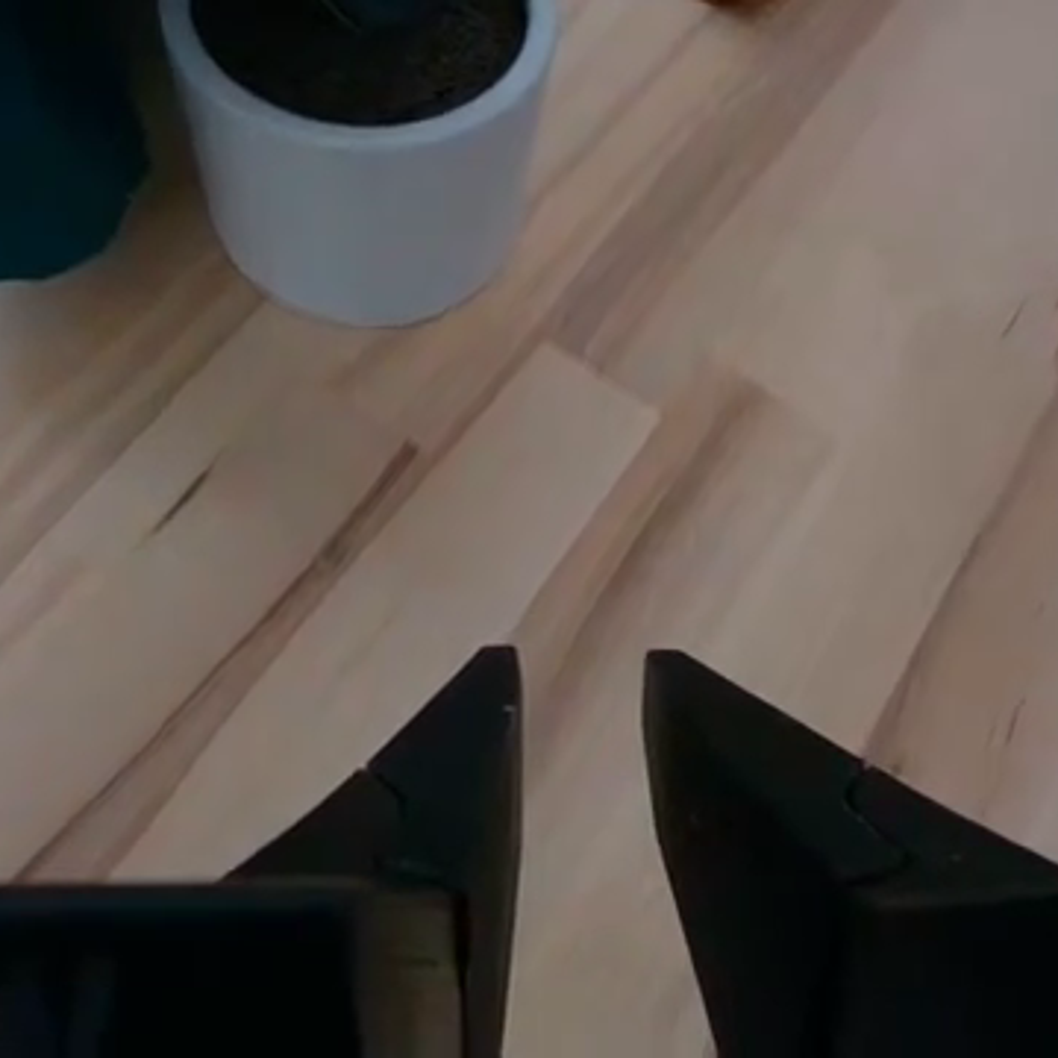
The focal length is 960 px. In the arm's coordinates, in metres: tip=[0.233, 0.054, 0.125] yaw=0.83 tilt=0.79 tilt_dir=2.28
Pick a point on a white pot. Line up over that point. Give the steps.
White pot: pixel (362, 216)
Spot straight below the gripper: (473, 848)
Error right in the image ≈ -0.034 m
Error up in the image ≈ 0.140 m
Image right, in the arm's axes = (cos(yaw), sin(yaw)) = (cos(0.83), sin(0.83)) = (0.675, 0.738)
Image up, in the arm's axes = (-sin(yaw), cos(yaw)) = (-0.738, 0.675)
Move = error right * image right + error up * image up = -0.034 * (0.675, 0.738) + 0.140 * (-0.738, 0.675) = (-0.126, 0.069) m
New position = tip + move = (0.233, 0.054) + (-0.126, 0.069) = (0.107, 0.123) m
Distance to move = sqrt((-0.126)^2 + 0.069^2) = 0.144 m
Lined up before moving (within 0.02 m)? 0.144 >= 0.02, so no
